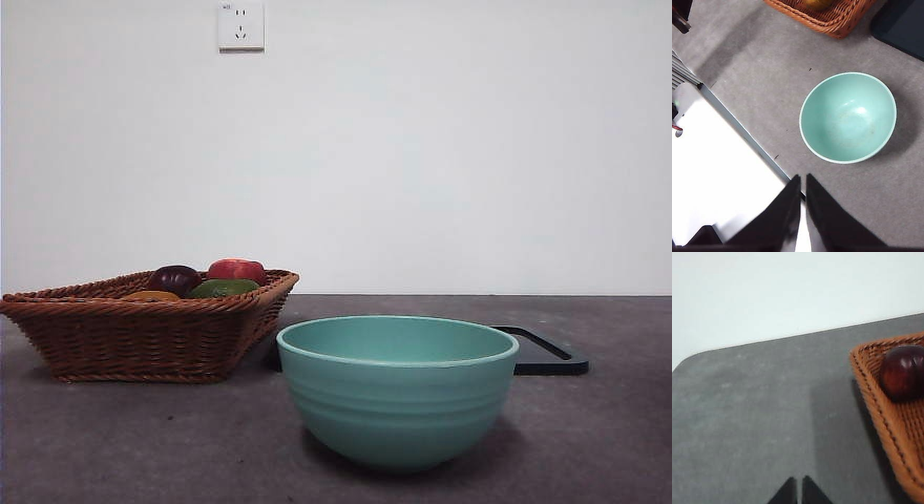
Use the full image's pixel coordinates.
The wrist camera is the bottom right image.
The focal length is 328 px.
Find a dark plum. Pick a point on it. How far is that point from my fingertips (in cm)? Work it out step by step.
Where the fingertips would meet: pixel (802, 486), depth ≈ 12.3 cm
Dark plum: pixel (906, 371), depth ≈ 35.8 cm
Ahead = object depth - fingertip depth = 35.8 - 12.3 = 23.5 cm
Right of the fingertips ≈ 11.5 cm
Down from the fingertips ≈ -6.9 cm
Total distance = sqrt(ahead^2 + right^2 + down^2) = sqrt(23.5^2 + 11.5^2 + (-6.9)^2) = 27.1 cm
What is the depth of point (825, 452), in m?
0.35
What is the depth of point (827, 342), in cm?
65.0
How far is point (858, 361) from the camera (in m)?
0.39
